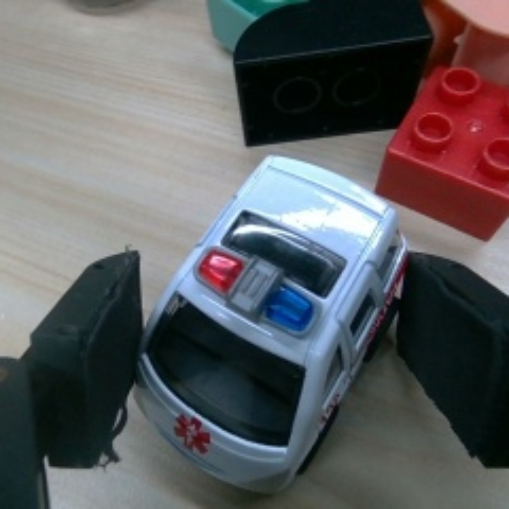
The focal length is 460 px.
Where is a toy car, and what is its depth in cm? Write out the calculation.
Pixel: (274, 312)
Endpoints: (181, 269), (357, 371)
Apparent span = √((357 - 181)² + (371 - 269)²) = 203 px
Physical span ≈ 3.9 cm
Distance from the camera = focal length · physical span / apparent span = 460 · 3.9 / 203 = 8.8 cm
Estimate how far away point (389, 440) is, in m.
0.101
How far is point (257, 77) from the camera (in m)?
0.115
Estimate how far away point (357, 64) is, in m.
0.114
